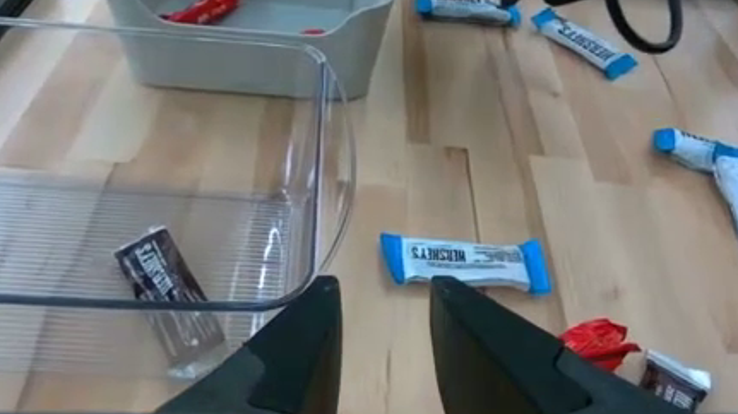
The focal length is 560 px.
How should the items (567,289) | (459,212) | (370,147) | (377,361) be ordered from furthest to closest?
(370,147), (459,212), (567,289), (377,361)

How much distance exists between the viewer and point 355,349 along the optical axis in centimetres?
28.4

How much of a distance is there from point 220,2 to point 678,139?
0.365 m

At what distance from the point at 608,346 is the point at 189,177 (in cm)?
25.6

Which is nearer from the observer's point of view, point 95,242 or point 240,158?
point 95,242

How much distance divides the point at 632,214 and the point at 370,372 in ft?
0.689

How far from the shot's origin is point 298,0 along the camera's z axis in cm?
47.5

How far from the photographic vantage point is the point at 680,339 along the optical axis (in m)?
0.314

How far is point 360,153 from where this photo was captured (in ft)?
1.237

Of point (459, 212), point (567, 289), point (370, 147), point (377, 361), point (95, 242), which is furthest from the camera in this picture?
point (370, 147)

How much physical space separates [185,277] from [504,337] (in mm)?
232

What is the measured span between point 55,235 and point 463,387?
0.290 m

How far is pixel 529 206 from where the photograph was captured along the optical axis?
364mm

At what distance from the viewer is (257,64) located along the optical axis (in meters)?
0.376

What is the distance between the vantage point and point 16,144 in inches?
13.51

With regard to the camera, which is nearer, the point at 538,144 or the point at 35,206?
the point at 35,206

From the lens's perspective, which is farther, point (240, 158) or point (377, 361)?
point (240, 158)

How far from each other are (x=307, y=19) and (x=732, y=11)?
1.424 ft

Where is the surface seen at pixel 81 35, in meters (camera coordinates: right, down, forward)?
(-0.228, -0.137, 0.424)

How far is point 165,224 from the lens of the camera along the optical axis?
0.318 meters

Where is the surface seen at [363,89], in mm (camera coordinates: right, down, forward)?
(-4, -87, 410)

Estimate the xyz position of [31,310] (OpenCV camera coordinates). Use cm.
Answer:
(-17.2, 5.3, 27.3)

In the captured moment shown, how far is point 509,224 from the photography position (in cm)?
35.2
